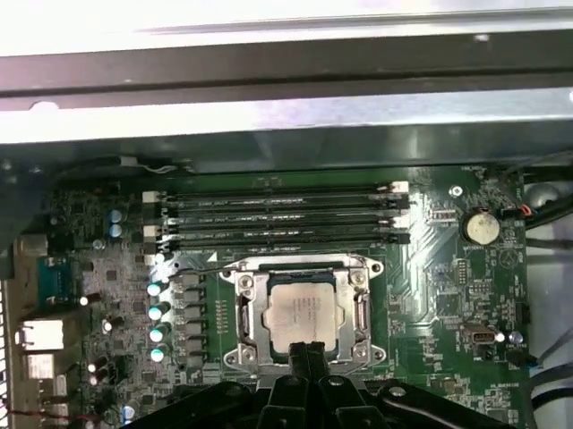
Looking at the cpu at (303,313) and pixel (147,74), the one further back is the cpu at (303,313).
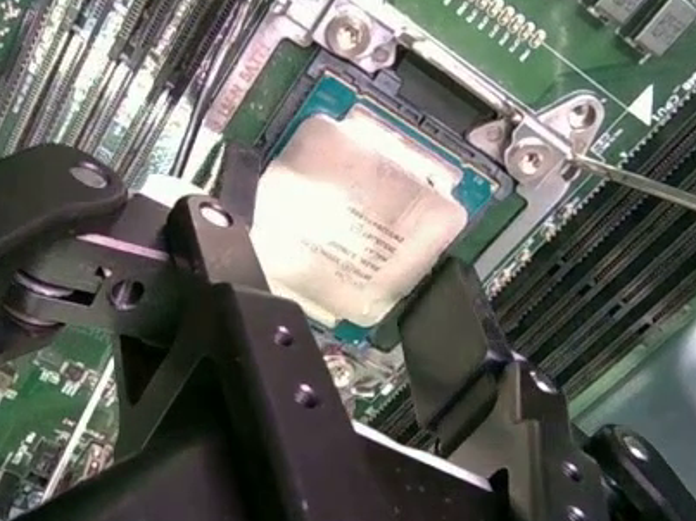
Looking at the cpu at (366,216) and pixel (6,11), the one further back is the cpu at (366,216).
